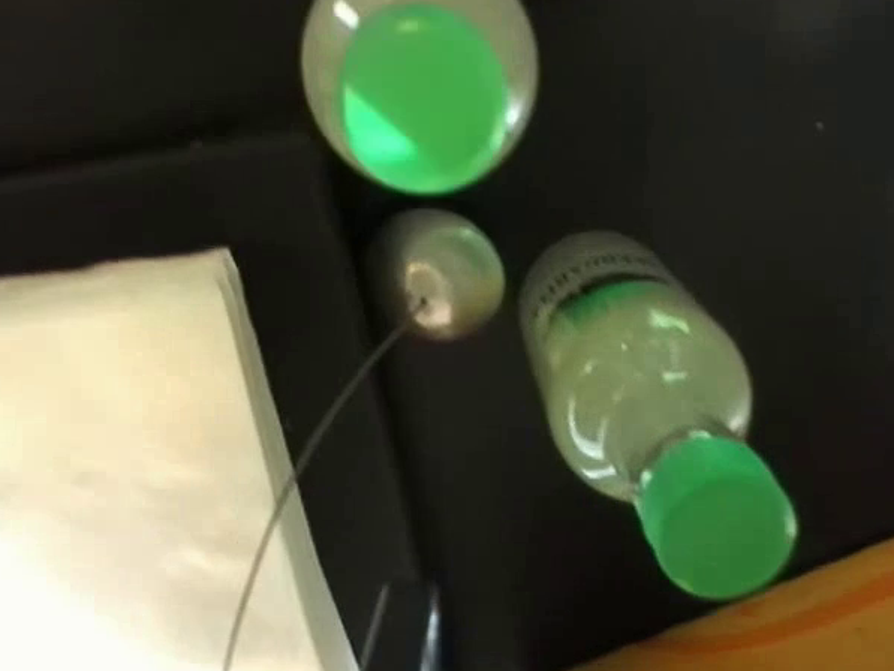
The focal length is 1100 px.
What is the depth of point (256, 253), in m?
0.292
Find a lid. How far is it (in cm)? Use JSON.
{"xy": [715, 508], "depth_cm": 19.6}
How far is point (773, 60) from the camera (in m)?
0.318
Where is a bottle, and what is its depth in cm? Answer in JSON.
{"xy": [635, 358], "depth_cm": 24.5}
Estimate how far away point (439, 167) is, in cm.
16.5
